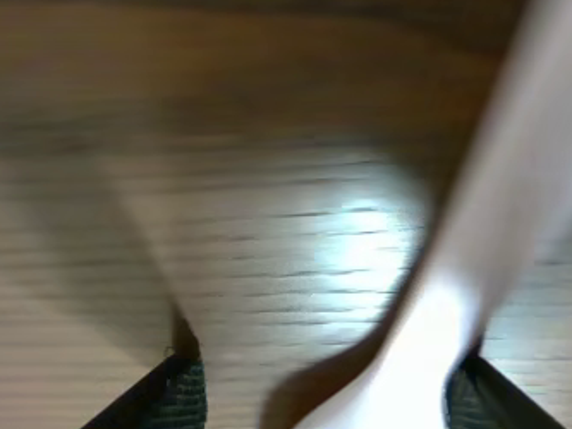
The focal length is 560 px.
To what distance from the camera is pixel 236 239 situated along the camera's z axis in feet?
0.250

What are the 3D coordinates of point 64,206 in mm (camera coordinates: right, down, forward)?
(-29, -1, 75)

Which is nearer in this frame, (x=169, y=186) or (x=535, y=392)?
(x=169, y=186)

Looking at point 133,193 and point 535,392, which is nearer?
point 133,193

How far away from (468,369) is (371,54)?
0.053m

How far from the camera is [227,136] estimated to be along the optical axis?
6.7 centimetres

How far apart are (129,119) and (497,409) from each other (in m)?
0.059

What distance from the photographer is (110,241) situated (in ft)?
0.256

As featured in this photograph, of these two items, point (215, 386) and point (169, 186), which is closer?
point (169, 186)

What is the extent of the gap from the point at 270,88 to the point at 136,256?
0.107 ft

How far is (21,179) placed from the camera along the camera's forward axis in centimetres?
7.2

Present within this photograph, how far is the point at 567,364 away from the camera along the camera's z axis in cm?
8.9

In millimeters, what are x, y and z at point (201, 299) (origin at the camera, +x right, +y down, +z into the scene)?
(-12, 12, 84)

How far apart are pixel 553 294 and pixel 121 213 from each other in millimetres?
62

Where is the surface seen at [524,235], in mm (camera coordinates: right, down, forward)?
(32, 3, 73)

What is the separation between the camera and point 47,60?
0.062 metres

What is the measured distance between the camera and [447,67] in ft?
0.195

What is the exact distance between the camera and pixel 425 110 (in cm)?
6.3

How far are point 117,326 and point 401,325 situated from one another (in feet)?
0.144

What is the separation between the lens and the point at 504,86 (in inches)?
2.36

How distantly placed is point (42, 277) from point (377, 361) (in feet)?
0.173
